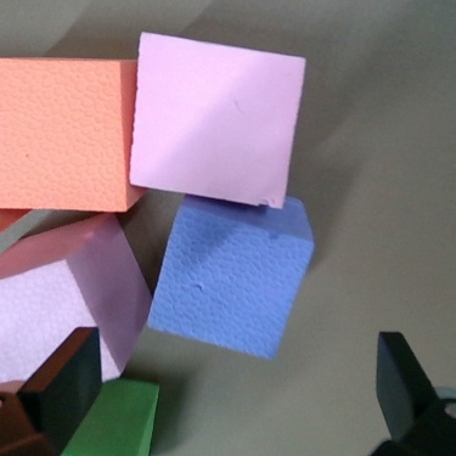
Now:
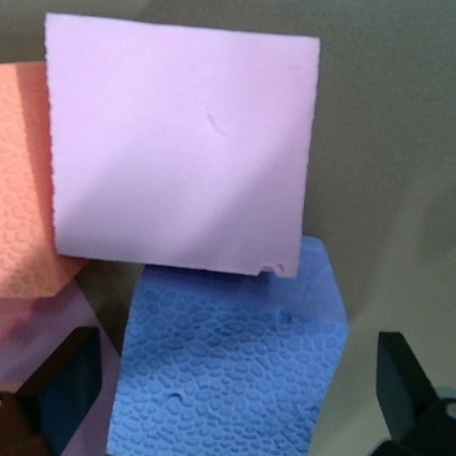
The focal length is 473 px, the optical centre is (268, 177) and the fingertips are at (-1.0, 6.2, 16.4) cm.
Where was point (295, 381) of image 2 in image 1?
[277, 280]
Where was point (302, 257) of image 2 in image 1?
[286, 200]
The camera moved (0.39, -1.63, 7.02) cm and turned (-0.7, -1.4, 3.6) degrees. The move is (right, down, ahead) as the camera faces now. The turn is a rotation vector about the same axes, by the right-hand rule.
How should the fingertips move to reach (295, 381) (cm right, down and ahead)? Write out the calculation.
Match in image 1: (277, 280)
Lens distortion: small
Corrected for the turn = (277, 280) rotated by (0.7, 1.4, -3.6) degrees = (295, 273)
Shift in y = 273 − 381 = -108 px
Pixels from centre = 273 − 177 = 96 px
Depth = (focal length × move down − pixels from centre × move ahead) ÷ shift = (473 × (-1.63) − 96 × 7.02) ÷ (-108) = (-770.99 − 673.92) ÷ (-108) = -1444.91 ÷ (-108) = 13.4 cm
Right of the camera = (x − centre x) × depth ÷ focal length = (295 − 268) × 13.4 ÷ 473 = 0.8 cm
Down from the camera = (y − centre y) × depth ÷ focal length = (381 − 177) × 13.4 ÷ 473 = 5.8 cm
From the fingertips = (right, down, depth) − fingertips = (0.8, 5.8, 13.4) − (-1.0, 6.2, 16.4) = (1.8, -0.4, -3.0) cm
Between the fingers? maybe
